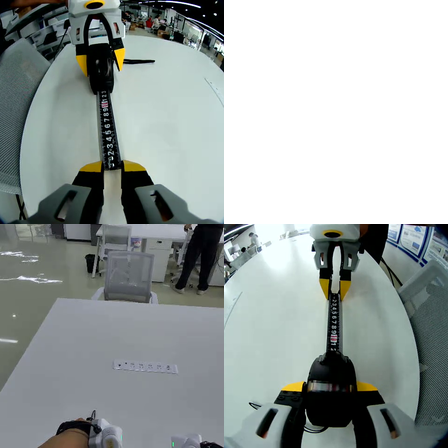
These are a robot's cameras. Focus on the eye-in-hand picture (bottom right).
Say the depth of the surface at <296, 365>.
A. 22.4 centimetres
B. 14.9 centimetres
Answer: B
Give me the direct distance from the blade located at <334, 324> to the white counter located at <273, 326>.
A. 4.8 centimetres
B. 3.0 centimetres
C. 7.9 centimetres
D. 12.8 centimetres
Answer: D
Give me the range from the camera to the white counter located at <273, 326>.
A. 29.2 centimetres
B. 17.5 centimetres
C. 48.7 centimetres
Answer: B
